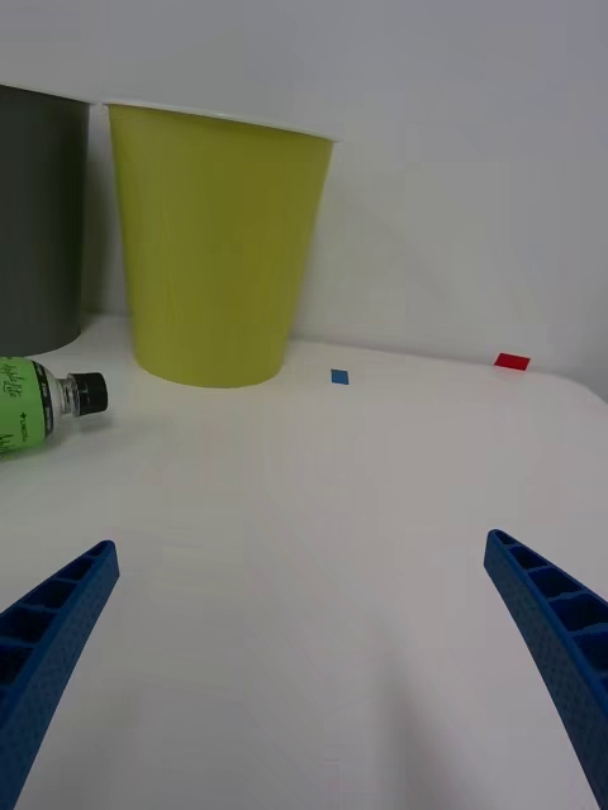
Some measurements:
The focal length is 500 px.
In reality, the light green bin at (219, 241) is 16.9 centimetres wide.
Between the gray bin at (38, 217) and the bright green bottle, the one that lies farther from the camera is the gray bin.
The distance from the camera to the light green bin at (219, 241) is 40.6 centimetres.
